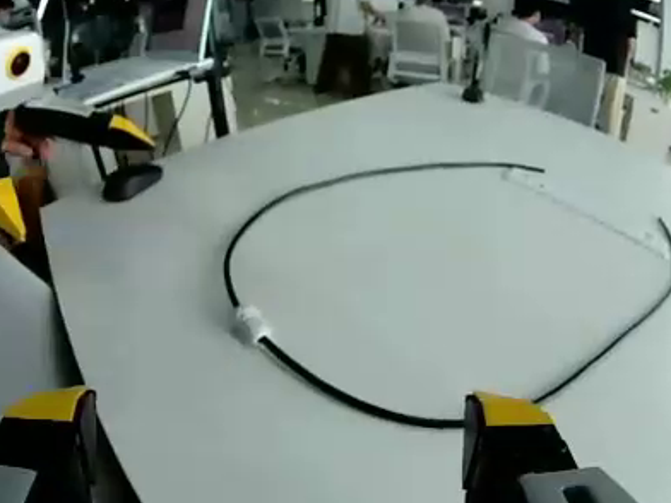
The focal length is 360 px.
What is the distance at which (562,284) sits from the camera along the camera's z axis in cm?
32.3

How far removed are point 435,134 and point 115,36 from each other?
16.519 feet

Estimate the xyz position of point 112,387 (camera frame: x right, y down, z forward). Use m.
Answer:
(-0.159, 0.106, 0.218)

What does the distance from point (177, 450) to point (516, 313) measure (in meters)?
0.29

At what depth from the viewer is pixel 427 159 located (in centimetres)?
55.8

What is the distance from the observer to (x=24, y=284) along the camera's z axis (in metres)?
0.26

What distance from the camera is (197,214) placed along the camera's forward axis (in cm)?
41.4

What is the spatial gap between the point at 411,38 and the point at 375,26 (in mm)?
793

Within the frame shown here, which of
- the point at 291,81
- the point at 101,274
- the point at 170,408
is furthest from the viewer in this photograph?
the point at 291,81

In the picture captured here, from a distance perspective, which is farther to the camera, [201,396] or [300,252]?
[300,252]

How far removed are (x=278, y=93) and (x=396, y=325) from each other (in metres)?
4.00

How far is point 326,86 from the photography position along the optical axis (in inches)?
141.92

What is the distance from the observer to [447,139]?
64.0 cm

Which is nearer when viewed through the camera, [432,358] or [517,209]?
[432,358]

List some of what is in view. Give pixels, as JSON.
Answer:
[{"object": "white power strip", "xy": [587, 207]}, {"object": "long black cable", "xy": [389, 170]}, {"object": "small grey cable gland", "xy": [249, 322]}]

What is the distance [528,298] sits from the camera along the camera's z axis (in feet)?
1.02

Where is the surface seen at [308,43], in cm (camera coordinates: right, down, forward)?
(-22.4, -241.3, 373.9)

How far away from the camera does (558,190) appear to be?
0.49 m
